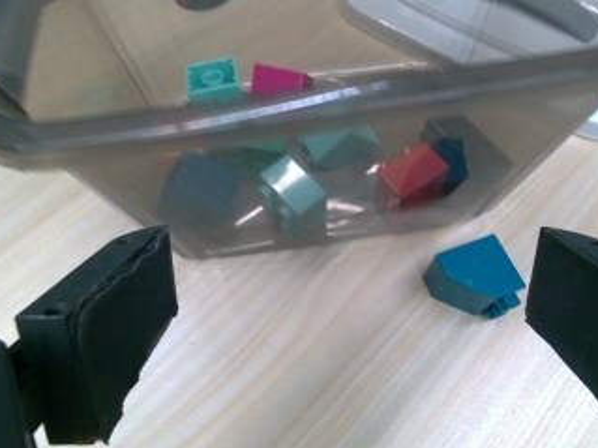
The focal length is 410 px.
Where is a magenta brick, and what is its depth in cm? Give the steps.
Position in the image: (280, 79)
Edge pixels: (252, 79), (312, 79)
Apparent span = 312 − 252 = 60 px
Physical span ≈ 3.6 cm
Depth = focal length × physical span / apparent span = 410 × 3.6 / 60 = 24.6 cm
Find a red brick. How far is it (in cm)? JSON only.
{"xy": [411, 173], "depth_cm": 16.8}
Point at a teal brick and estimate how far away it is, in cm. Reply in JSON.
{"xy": [216, 77], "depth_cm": 25.8}
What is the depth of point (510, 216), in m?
0.234
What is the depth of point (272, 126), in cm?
10.6
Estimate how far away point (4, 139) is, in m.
0.105
